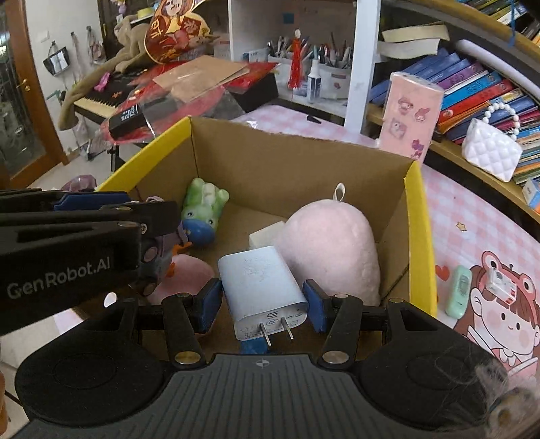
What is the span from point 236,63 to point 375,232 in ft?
1.790

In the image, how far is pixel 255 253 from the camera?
0.486 feet

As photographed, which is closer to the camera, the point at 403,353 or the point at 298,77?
the point at 403,353

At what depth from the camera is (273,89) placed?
22.75 inches

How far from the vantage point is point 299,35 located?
40.9 centimetres

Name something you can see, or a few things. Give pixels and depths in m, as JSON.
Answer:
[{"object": "blue penguin toy", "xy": [197, 233], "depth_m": 0.245}, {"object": "pink plush", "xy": [328, 243], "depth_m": 0.168}, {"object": "white plug charger", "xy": [261, 289], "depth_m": 0.127}, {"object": "white block", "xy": [265, 235], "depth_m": 0.244}, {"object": "green toy", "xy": [204, 201], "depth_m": 0.265}]

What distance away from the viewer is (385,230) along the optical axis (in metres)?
0.248

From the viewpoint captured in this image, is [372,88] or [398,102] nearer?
[398,102]

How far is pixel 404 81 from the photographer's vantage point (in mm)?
264

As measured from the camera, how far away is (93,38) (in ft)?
4.580

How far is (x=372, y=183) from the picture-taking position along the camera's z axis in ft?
0.717

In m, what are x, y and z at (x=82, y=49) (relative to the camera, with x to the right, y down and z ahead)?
(-1.577, -1.546, 1.390)

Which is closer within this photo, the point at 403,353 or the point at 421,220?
the point at 403,353

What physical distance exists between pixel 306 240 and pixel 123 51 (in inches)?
50.50

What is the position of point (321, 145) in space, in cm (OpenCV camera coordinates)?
(5.5, -7.1, 21.6)

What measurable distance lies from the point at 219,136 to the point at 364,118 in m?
0.345

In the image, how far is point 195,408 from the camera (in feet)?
0.129

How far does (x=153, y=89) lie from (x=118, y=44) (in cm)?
168.8
